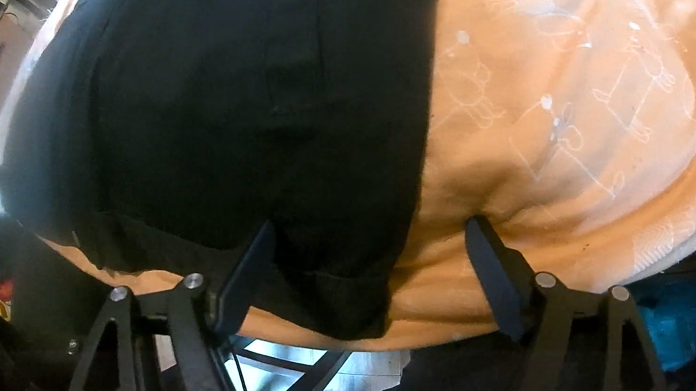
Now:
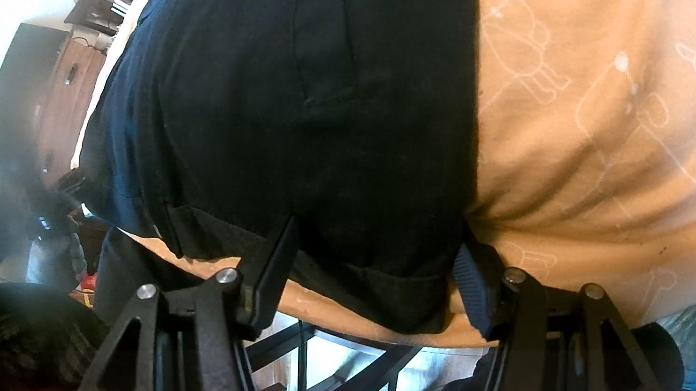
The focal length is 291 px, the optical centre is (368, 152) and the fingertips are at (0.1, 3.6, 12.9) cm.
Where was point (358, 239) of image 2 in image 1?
[311, 242]
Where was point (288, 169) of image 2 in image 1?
[245, 175]
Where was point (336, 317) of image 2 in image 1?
[271, 329]
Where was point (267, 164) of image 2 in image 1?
[217, 168]
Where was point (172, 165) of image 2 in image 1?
[103, 165]
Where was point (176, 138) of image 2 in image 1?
[113, 136]
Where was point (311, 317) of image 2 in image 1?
[247, 330]
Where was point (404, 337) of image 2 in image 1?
[344, 343]
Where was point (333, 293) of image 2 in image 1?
[271, 305]
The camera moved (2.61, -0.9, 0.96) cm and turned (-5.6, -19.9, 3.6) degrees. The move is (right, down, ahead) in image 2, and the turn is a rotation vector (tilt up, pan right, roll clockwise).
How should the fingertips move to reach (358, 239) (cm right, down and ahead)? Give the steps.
Match in image 1: (311, 242)
Lens distortion: small
Without the rotation = (311, 242) rotated by (5.6, 19.9, -3.6) degrees = (418, 211)
Disparity in x = 418 − 358 = 60 px
Pixels from centre = 418 − 368 = 50 px
Depth = (focal length × move right − pixels from centre × move ahead) / disparity = (291 × 2.61 − 50 × 0.96) / 60 = (759.51 − 48) / 60 = 711.51 / 60 = 11.9 cm
Right of the camera ≈ -0.5 cm
Down from the camera ≈ 3.7 cm
Offset = (right, down, depth) − fingertips = (-0.5, 3.7, 11.9) − (0.1, 3.6, 12.9) = (-0.6, 0.1, -1.0) cm
If I closed now, would that point be between the fingertips? yes
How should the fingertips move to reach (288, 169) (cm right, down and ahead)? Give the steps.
Match in image 1: (245, 175)
Lens distortion: too large to triangulate
Depth ≈ 13.6 cm
Right of the camera ≈ -3.9 cm
Down from the camera ≈ 0.8 cm
Offset = (right, down, depth) − fingertips = (-3.9, 0.8, 13.6) − (0.1, 3.6, 12.9) = (-4.0, -2.8, 0.7) cm
If I closed now, would that point be between the fingertips? no
